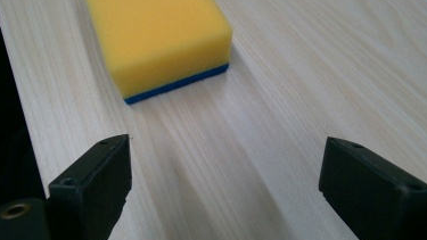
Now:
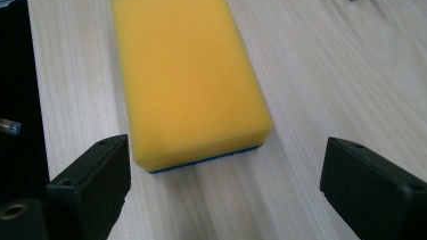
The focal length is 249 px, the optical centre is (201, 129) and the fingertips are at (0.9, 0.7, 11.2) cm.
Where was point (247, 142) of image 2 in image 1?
[214, 58]
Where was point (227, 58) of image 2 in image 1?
out of view
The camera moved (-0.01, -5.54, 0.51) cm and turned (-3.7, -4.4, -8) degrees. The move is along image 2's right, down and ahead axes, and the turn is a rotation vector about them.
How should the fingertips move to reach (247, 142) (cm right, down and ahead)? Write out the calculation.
Same point in image 1: (214, 58)
Lens distortion: small
With the camera's turn undone = (214, 58) rotated by (3.7, 4.4, 8) degrees = (245, 44)
Shift in y = 44 - 142 = -98 px
Pixels from centre = 44 - 129 = -85 px
Depth = (focal length × move down - pixels from centre × move ahead) / shift = (249 × (-5.54) - (-85) × 0.51) / (-98) = (-1379.46 - (-43.35)) / (-98) = -1336.11 / (-98) = 13.6 cm
Right of the camera = (x - centre x) × depth / focal length = (247 - 201) × 13.6 / 249 = 2.5 cm
Down from the camera = (y - centre y) × depth / focal length = (142 - 129) × 13.6 / 249 = 0.7 cm
From the fingertips = (right, down, depth) - fingertips = (2.5, 0.7, 13.6) - (0.9, 0.7, 11.2) = (1.6, 0.0, 2.4) cm
Between the fingers? no
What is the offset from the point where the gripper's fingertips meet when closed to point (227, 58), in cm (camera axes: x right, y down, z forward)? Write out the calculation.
Same point in image 1: out of view, so can't triangulate
Depth by eye ≈ 13.3 cm
Right of the camera = (x - centre x) × depth / focal length = (227 - 201) × 13.3 / 249 = 1.4 cm
Down from the camera = (y - centre y) × depth / focal length = (58 - 129) × 13.3 / 249 = -3.8 cm
From the fingertips = (right, down, depth) - fingertips = (1.4, -3.8, 13.3) - (0.9, 0.7, 11.2) = (0.5, -4.5, 2.1) cm
Between the fingers? no
